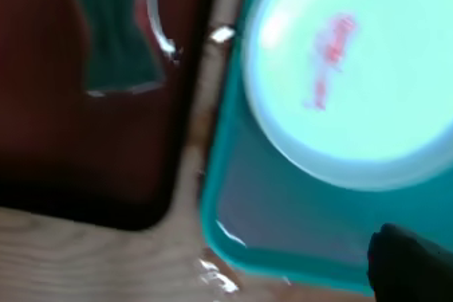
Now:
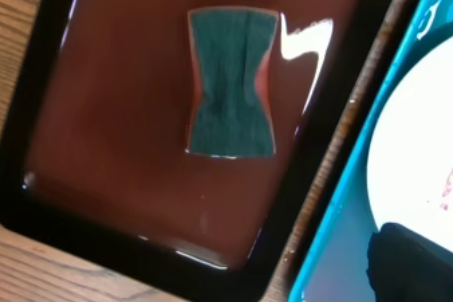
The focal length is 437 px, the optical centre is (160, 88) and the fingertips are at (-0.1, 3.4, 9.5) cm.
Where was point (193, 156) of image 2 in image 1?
[94, 98]
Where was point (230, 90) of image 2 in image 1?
[111, 27]
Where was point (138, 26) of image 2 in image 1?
out of view
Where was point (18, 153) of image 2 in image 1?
out of view
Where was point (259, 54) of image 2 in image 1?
out of view
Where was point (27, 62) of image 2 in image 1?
out of view
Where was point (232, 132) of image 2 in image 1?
[120, 66]
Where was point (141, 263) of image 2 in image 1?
[63, 207]
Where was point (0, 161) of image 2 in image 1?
out of view
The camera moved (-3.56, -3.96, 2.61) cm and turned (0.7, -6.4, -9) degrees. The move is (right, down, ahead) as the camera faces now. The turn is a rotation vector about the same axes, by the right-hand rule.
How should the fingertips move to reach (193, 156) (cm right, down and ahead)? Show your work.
Match in image 1: (94, 98)
Lens distortion: small
Corrected for the turn = (94, 98) rotated by (-0.7, 6.4, 9) degrees = (142, 97)
Disparity in y = 97 − 156 = -59 px
Pixels from centre = 97 − 88 = 9 px
Depth = (focal length × move down − pixels from centre × move ahead) ÷ disparity = (437 × (-3.96) − 9 × 2.61) ÷ (-59) = (-1730.52 − 23.49) ÷ (-59) = -1754.01 ÷ (-59) = 29.7 cm
Right of the camera = (x − centre x) × depth ÷ focal length = (193 − 160) × 29.7 ÷ 437 = 2.2 cm
Down from the camera = (y − centre y) × depth ÷ focal length = (156 − 88) × 29.7 ÷ 437 = 4.6 cm
From the fingertips = (right, down, depth) − fingertips = (2.2, 4.6, 29.7) − (-0.1, 3.4, 9.5) = (2.3, 1.2, 20.2) cm
Is that point where the fingertips would close? no
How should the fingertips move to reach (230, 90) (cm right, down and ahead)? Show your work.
Match in image 1: (111, 27)
Lens distortion: small
Corrected for the turn = (111, 27) rotated by (-0.7, 6.4, 9) degrees = (169, 30)
Disparity in x = 169 − 230 = -61 px
Pixels from centre = 169 − 160 = 9 px
Depth = (focal length × move right − pixels from centre × move ahead) ÷ disparity = (437 × (-3.56) − 9 × 2.61) ÷ (-61) = (-1555.72 − 23.49) ÷ (-61) = -1579.21 ÷ (-61) = 25.9 cm
Right of the camera = (x − centre x) × depth ÷ focal length = (230 − 160) × 25.9 ÷ 437 = 4.1 cm
Down from the camera = (y − centre y) × depth ÷ focal length = (90 − 88) × 25.9 ÷ 437 = 0.1 cm
From the fingertips = (right, down, depth) − fingertips = (4.1, 0.1, 25.9) − (-0.1, 3.4, 9.5) = (4.2, -3.3, 16.4) cm
Is that point where the fingertips would close? no
